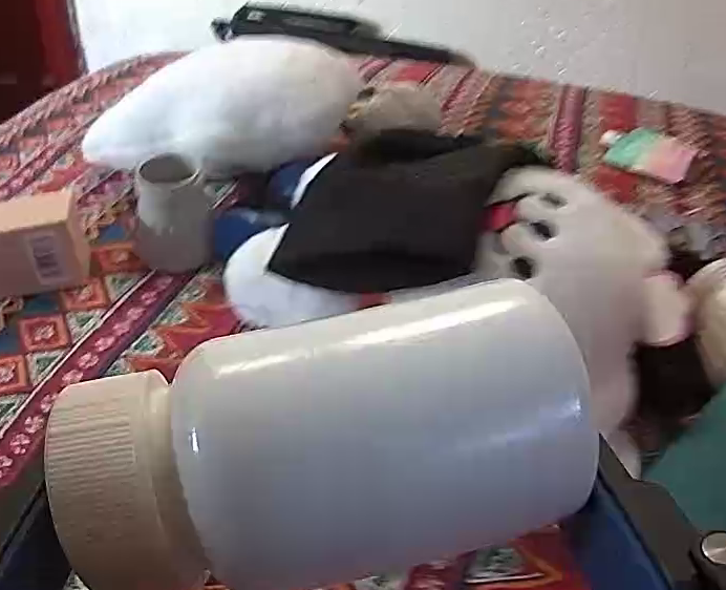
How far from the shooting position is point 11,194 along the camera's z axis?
1.704 ft

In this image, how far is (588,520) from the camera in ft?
0.306

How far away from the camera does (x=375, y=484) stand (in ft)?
0.273

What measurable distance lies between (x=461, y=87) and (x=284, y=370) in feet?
2.014

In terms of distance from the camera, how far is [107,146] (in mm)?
482

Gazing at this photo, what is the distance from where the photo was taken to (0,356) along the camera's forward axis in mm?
363

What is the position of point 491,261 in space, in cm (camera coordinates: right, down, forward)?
(5.6, -1.4, 27.7)

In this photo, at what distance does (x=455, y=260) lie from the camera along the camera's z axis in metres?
0.269

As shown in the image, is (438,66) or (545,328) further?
(438,66)

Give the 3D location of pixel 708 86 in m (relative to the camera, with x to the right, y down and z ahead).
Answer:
(0.420, -0.242, 0.669)

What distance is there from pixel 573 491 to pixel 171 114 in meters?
0.433

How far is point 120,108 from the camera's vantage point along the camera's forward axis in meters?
0.481

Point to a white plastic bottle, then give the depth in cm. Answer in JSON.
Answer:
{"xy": [381, 433], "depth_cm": 8.4}

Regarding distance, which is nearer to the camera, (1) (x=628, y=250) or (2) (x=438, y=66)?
(1) (x=628, y=250)

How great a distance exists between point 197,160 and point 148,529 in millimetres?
391

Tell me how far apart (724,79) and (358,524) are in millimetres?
771

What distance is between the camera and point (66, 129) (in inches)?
24.33

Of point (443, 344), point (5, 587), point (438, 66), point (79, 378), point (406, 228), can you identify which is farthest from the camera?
point (438, 66)
